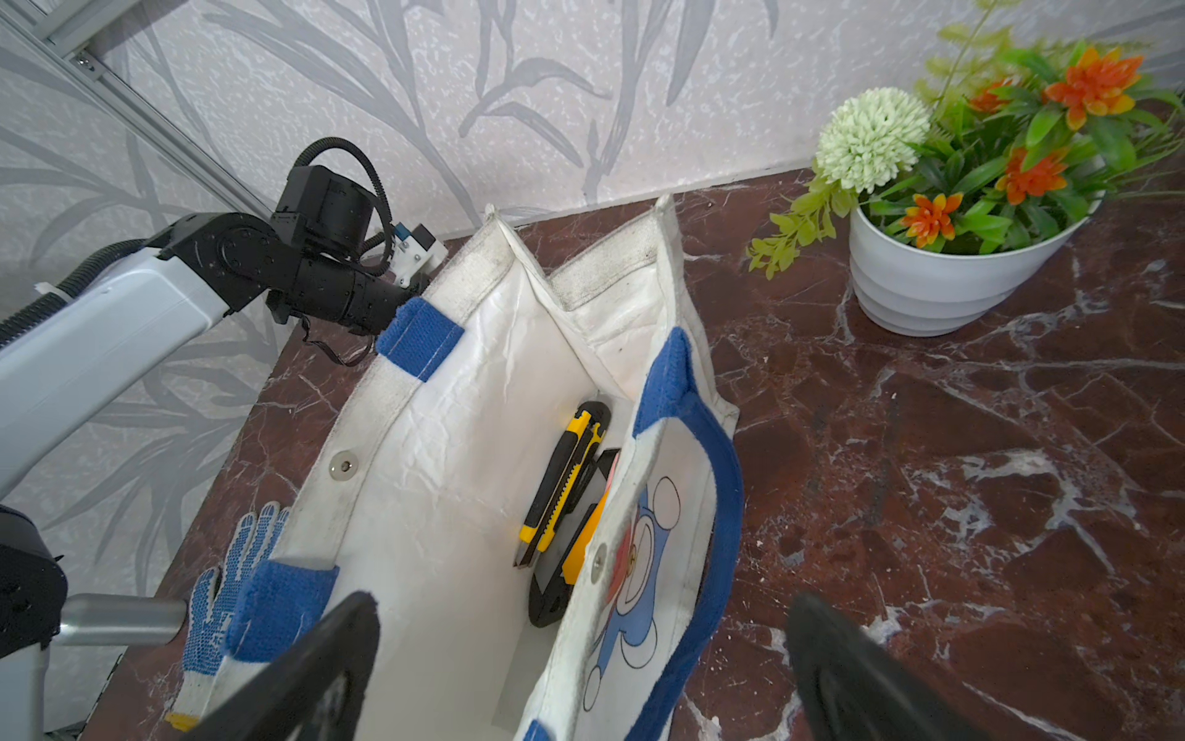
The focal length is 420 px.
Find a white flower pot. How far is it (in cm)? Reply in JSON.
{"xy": [923, 291], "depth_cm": 29.8}
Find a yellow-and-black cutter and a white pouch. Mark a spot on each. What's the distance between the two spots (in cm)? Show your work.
Yellow-and-black cutter: at (574, 454), depth ≈ 39.0 cm
White pouch: at (512, 343), depth ≈ 29.0 cm
Gap across the image ≈ 9.9 cm
Depth gap = 39.0 − 29.0 = 10.0 cm
Total distance = √(gap across the image² + depth gap²) = √(9.9² + 10.0²) = 14.1 cm
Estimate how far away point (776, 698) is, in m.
0.286
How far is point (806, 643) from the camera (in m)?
0.087
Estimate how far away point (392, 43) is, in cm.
48.8
